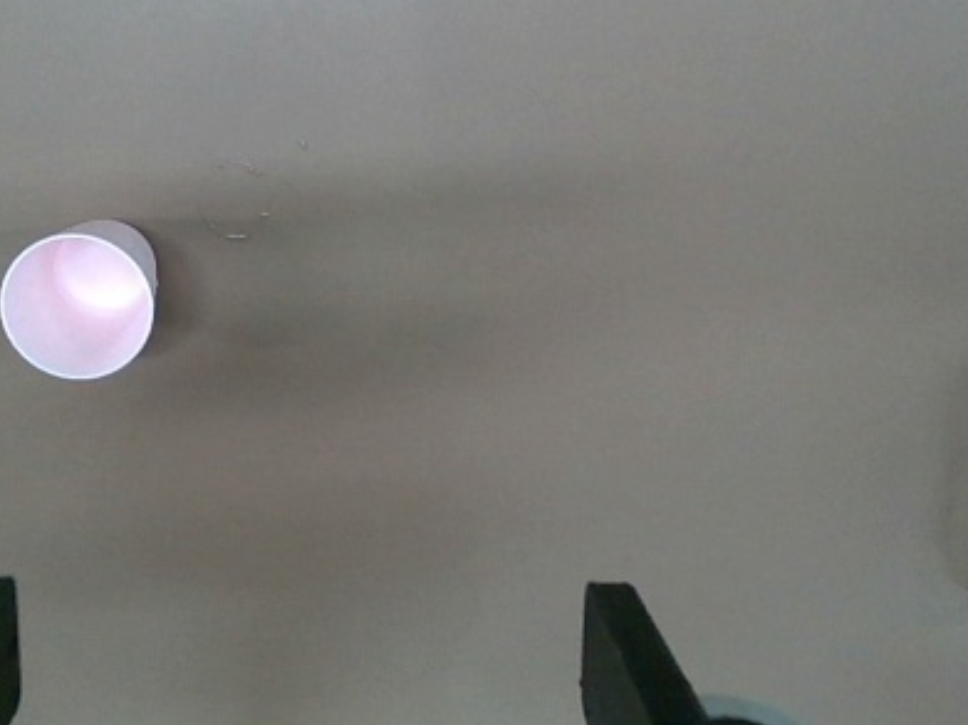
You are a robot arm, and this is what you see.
Operator: How big is the gap between the gripper tips and the pink cup at (80, 290)? In inches, please. Tell me briefly.
Robot: Around 16.6 inches to the pink cup at (80, 290).
